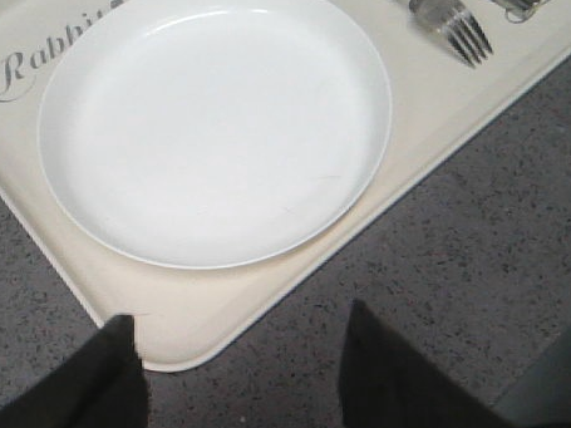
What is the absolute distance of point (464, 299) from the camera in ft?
0.946

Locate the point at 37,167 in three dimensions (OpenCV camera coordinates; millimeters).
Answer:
(-136, -25, 330)

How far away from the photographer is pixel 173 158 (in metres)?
0.328

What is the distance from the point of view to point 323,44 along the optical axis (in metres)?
0.355

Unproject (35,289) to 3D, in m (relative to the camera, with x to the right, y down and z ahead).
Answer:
(-0.124, 0.037, 0.299)

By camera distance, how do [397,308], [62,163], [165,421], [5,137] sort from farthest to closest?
1. [5,137]
2. [62,163]
3. [397,308]
4. [165,421]

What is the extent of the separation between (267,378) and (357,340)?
171mm

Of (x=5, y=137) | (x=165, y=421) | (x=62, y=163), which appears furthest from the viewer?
(x=5, y=137)

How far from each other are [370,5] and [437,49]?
0.166 feet

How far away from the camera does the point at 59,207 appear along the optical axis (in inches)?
12.53

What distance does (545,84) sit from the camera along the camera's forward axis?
0.342 meters

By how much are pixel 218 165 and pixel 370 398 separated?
234mm

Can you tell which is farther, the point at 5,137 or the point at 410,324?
the point at 5,137

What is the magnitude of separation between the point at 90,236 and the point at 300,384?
0.396ft

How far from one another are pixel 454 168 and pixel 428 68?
66 mm

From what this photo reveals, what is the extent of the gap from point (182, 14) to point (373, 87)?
0.411 ft

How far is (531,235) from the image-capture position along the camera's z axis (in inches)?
11.90

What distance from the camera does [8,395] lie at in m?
0.275

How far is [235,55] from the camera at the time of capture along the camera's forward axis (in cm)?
35.9

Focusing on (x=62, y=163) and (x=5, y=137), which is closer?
(x=62, y=163)

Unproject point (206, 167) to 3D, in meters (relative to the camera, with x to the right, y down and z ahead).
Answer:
(-0.042, -0.025, 0.325)

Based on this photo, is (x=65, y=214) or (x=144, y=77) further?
(x=144, y=77)

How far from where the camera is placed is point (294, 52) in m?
0.358
